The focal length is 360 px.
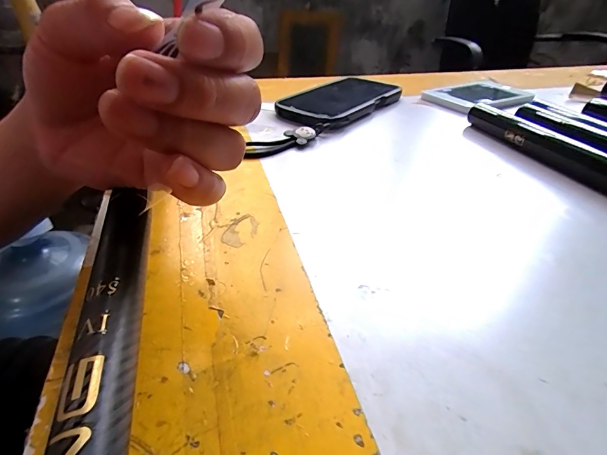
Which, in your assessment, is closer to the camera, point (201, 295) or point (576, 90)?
point (201, 295)

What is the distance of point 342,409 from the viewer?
0.428 feet

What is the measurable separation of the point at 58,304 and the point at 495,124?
762mm

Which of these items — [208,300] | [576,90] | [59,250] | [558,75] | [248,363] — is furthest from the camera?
[59,250]

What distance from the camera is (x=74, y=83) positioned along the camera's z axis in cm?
13.8

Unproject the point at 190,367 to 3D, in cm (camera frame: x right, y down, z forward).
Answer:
(-4.5, 5.5, 13.9)

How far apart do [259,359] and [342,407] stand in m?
0.036

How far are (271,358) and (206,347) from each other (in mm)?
27

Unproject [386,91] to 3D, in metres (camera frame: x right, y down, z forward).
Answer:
(0.094, -0.158, 0.425)

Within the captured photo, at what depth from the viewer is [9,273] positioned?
650mm

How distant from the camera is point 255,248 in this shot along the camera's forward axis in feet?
0.658

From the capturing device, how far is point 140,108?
0.344ft

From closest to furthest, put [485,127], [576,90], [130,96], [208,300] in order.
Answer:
[130,96]
[208,300]
[485,127]
[576,90]

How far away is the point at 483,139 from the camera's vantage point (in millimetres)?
353

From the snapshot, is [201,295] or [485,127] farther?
[485,127]

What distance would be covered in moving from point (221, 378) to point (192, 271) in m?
0.064

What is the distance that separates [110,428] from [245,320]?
76 mm

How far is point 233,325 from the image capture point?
15.7 centimetres

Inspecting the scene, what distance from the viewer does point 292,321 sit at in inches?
6.32

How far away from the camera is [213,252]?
19.5cm

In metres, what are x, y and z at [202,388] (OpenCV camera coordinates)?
(-0.038, 0.061, 0.132)

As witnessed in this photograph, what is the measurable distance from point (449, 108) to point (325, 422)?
396 millimetres
